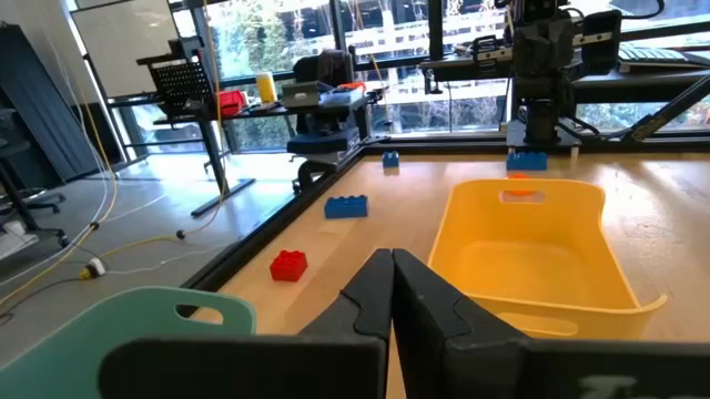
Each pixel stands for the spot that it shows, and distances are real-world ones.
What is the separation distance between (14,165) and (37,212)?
51.9 cm

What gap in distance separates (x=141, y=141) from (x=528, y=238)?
5.185 meters

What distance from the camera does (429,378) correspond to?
0.217 feet

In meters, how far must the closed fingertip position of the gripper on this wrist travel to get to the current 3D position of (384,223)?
0.412

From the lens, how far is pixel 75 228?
10.142ft

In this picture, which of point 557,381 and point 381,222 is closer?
point 557,381

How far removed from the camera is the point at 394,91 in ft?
10.360

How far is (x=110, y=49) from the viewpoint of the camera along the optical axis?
344.4cm

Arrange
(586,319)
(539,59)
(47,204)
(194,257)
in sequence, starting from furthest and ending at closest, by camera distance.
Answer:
1. (47,204)
2. (194,257)
3. (539,59)
4. (586,319)

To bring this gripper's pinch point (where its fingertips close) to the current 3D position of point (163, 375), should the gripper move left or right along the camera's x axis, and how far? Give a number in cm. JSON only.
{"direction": "left", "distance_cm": 3.0}

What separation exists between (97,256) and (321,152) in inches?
70.38

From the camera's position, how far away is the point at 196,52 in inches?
87.51

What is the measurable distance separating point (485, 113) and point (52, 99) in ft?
14.781

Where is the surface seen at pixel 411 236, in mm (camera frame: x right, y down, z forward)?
(69, 45, 473)

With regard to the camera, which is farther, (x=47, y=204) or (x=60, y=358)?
(x=47, y=204)

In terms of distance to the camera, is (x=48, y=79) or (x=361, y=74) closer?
(x=361, y=74)

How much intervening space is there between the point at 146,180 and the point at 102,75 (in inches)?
46.19

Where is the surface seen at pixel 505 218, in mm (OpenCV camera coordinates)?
(171, 19, 416)

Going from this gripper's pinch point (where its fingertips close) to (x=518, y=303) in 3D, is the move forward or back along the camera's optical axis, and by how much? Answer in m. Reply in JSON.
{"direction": "forward", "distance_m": 0.120}

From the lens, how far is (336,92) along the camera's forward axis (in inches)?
83.16

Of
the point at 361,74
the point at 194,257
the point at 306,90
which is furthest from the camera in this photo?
the point at 361,74

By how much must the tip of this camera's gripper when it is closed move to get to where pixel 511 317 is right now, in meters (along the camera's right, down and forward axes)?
(0.093, 0.058, 0.129)

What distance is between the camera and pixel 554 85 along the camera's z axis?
0.629 m

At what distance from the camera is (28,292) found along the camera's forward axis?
2253 millimetres

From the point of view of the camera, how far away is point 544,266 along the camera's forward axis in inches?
14.63

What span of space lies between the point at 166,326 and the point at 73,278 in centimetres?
269.3

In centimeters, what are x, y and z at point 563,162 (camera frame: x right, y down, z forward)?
(36.1, -7.1, 62.9)
